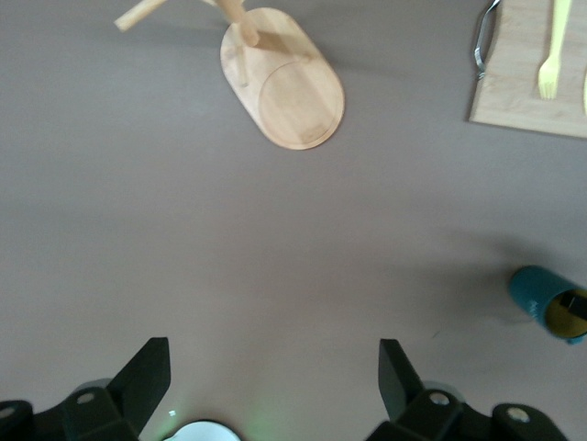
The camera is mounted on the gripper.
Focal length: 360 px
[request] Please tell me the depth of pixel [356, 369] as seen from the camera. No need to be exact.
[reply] 65 cm
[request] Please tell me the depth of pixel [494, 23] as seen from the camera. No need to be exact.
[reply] 51 cm
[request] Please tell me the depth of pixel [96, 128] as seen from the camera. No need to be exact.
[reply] 58 cm
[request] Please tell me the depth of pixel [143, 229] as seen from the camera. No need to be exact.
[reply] 61 cm
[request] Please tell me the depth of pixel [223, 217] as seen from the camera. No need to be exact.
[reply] 60 cm
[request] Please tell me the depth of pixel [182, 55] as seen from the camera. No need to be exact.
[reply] 55 cm
